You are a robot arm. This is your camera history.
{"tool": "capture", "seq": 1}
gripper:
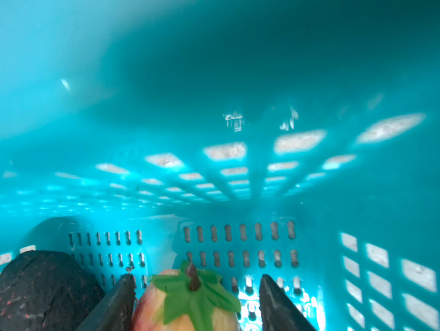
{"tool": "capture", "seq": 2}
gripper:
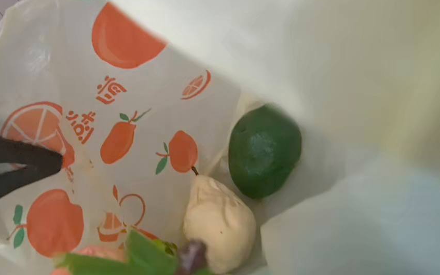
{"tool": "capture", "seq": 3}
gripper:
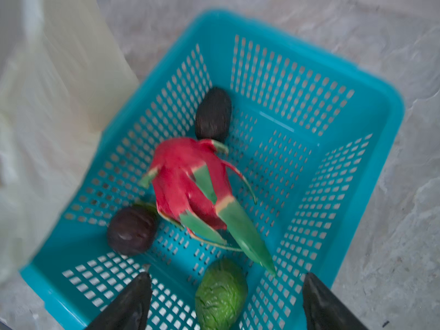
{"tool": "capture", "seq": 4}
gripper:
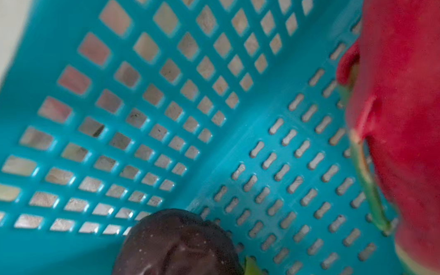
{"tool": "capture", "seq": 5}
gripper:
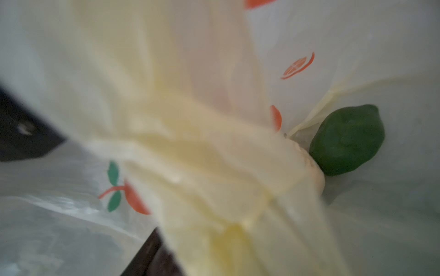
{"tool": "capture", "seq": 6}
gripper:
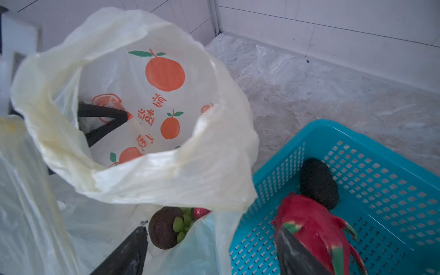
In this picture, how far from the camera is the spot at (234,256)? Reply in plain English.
Looks like 285 mm.
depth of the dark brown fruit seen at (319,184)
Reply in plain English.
Roughly 264 mm from the viewpoint.
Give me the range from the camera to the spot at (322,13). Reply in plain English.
Around 396 mm.
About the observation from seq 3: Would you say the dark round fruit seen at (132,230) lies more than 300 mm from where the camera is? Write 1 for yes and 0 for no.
0
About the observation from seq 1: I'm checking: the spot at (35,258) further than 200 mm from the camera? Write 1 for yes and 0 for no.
0
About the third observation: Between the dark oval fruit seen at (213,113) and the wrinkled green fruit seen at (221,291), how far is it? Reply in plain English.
It's about 203 mm.
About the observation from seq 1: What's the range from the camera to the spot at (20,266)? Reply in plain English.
Around 99 mm.
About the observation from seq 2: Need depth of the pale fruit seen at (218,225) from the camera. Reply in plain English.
I'd say 305 mm.
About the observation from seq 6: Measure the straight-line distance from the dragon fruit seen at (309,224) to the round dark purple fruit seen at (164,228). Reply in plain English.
Roughly 212 mm.
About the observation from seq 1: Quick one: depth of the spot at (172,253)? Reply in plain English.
Around 122 mm.
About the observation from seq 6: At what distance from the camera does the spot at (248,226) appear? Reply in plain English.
Close to 300 mm.
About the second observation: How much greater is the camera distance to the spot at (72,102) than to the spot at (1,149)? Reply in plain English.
Roughly 44 mm farther from the camera.
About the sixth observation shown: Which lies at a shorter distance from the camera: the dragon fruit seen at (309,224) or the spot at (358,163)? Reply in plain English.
I'd say the dragon fruit seen at (309,224).
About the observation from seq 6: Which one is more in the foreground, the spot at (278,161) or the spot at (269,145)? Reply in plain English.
The spot at (278,161) is the nearer one.
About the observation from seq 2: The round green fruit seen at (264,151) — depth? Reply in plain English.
327 mm or so.
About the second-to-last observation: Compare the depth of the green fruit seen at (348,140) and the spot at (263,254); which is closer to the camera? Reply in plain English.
The spot at (263,254), by the look of it.
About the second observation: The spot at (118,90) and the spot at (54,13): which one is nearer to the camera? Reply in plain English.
Closer: the spot at (54,13)
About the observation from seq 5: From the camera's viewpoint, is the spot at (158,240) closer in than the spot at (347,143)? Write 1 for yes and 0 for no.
1
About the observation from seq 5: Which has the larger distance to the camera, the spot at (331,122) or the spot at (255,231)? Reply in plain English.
Probably the spot at (331,122).
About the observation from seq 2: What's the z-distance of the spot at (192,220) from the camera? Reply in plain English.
About 314 mm.
